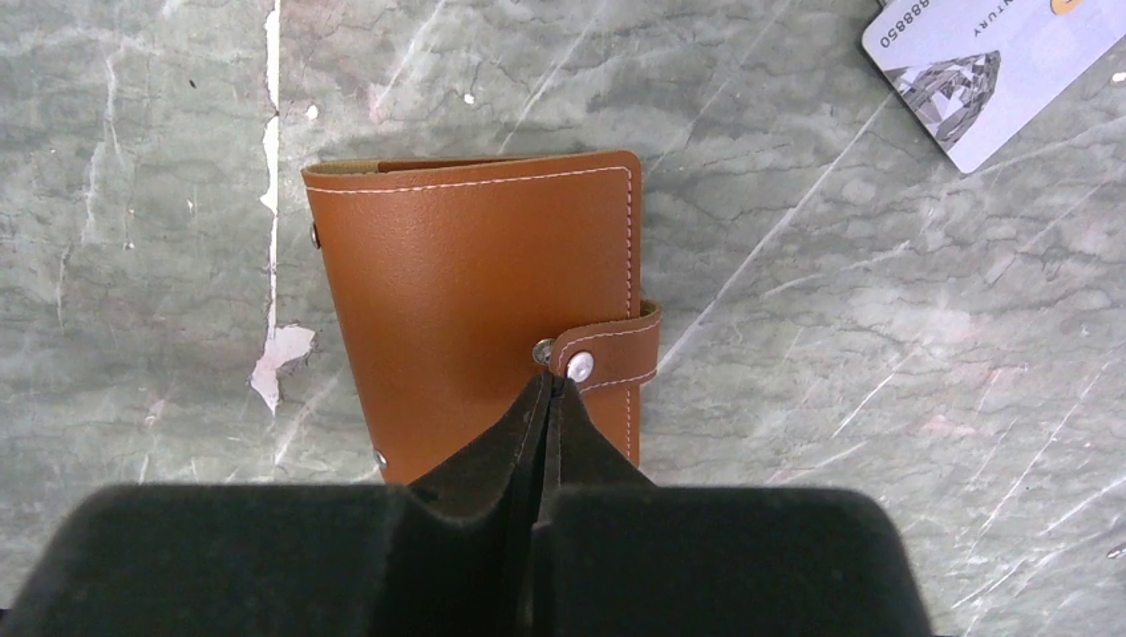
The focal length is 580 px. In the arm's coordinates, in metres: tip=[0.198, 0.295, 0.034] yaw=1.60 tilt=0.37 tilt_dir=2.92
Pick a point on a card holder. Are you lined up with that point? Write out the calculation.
Card holder: pixel (482, 246)
Spot straight below the gripper: (546, 334)
Offset right in the picture ≈ -0.015 m
Offset up in the picture ≈ 0.038 m
Picture right, in the arm's axes = (cos(yaw), sin(yaw)) = (cos(1.60), sin(1.60)) = (-0.029, 1.000)
Picture up, in the arm's axes = (-sin(yaw), cos(yaw)) = (-1.000, -0.029)
Move = offset right * picture right + offset up * picture up = -0.015 * (-0.029, 1.000) + 0.038 * (-1.000, -0.029) = (-0.038, -0.016) m
Target = tip + move = (0.198, 0.295) + (-0.038, -0.016) = (0.160, 0.279) m
Length of the move = sqrt((-0.038)^2 + (-0.016)^2) = 0.041 m
Lined up (within 0.02 m)? 0.041 >= 0.02, so no
